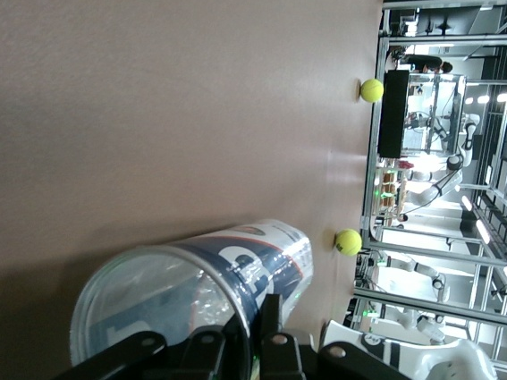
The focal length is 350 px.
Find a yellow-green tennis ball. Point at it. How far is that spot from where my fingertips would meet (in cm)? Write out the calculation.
Where the fingertips would meet: at (260, 326), depth: about 16.4 cm
Yellow-green tennis ball: at (347, 240), depth: about 86.0 cm
Ahead = object depth - fingertip depth = 86.0 - 16.4 = 69.6 cm
Right of the fingertips: about 17.3 cm
Down from the fingertips: about 5.1 cm
Straight-line distance = sqrt(ahead^2 + right^2 + down^2) = sqrt(69.6^2 + 17.3^2 + 5.1^2) = 71.9 cm
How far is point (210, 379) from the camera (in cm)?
9.2
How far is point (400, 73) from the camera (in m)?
1.906
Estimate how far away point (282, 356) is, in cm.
10.9
